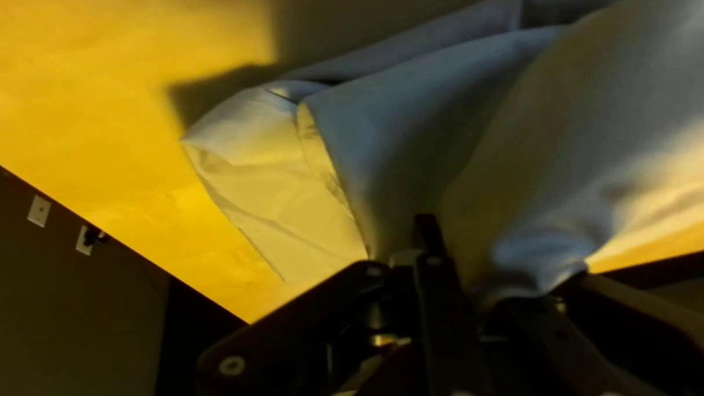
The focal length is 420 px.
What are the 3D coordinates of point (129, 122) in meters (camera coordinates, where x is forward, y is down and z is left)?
(0.223, -0.040, 0.117)

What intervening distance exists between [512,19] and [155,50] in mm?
162

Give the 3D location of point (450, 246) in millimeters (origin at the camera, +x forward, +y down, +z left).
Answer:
(136, 16, -32)

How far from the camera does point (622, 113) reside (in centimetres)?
10.9

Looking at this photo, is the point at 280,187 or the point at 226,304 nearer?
the point at 280,187

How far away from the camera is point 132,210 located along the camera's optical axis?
28.8cm

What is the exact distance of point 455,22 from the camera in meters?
0.190

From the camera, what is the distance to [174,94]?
21.2 centimetres

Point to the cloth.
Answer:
(399, 126)

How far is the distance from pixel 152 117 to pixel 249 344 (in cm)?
17.1

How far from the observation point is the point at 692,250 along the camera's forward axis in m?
0.492

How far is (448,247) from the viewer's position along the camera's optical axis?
137 mm

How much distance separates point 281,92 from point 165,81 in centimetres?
5.6

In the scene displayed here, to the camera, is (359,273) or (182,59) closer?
(359,273)

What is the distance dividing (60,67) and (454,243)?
18.8 cm

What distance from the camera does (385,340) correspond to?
4.89 inches

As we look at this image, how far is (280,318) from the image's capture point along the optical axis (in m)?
0.100

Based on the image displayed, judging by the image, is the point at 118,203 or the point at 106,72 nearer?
the point at 106,72
